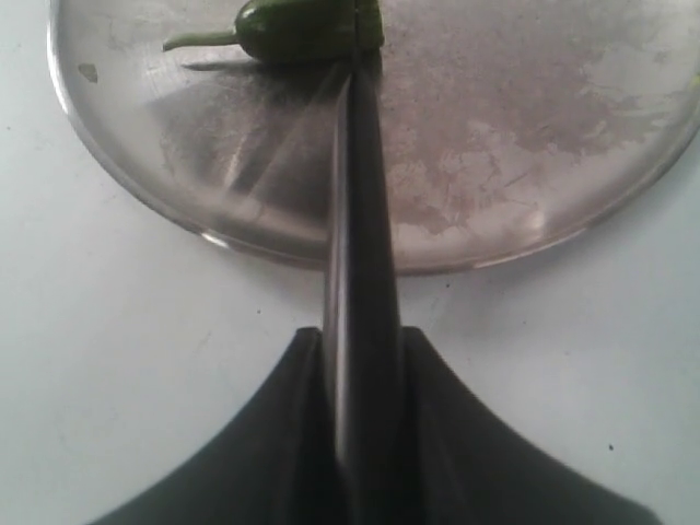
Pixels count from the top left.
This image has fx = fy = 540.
(1) Please estimate how far the surface at x=222, y=368 lies from the black knife at x=360, y=220.
[A] 15.8 cm
[B] 9.2 cm
[C] 5.3 cm
[D] 27.4 cm
Solution: B
(2) Can you measure the surface at x=188, y=428 to the surface at x=308, y=86?
[A] 21.3 cm
[B] 13.7 cm
Solution: B
(3) Which is closer to where the photo was taken from, the surface at x=479, y=120 or the black knife at x=360, y=220?
[A] the surface at x=479, y=120
[B] the black knife at x=360, y=220
Solution: B
(4) The surface at x=308, y=86 is how far from the camera?
[A] 9.1 cm
[B] 14.3 cm
[C] 34.8 cm
[D] 22.3 cm
Solution: D
